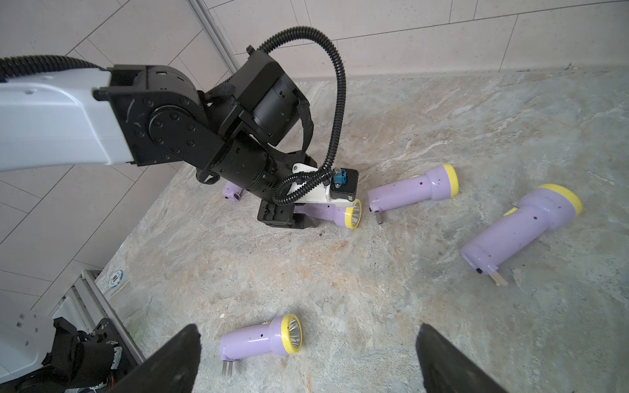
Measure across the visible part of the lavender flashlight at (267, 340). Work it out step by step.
Real size: about 12.8 cm
Edge pixels: (220, 357), (301, 329)
Apparent size = sqrt((301 - 220)^2 + (357 - 329)^2) = 86 px
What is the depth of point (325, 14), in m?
0.500
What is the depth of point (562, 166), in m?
0.300
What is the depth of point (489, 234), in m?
0.265
